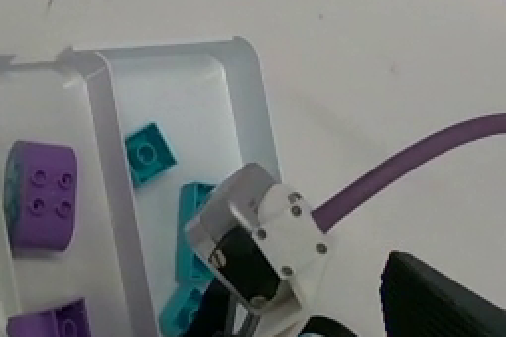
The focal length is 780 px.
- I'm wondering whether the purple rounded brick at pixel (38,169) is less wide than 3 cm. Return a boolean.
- false
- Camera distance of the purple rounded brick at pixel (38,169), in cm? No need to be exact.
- 44 cm, roughly.
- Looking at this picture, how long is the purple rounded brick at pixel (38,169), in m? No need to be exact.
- I'd say 0.06 m.
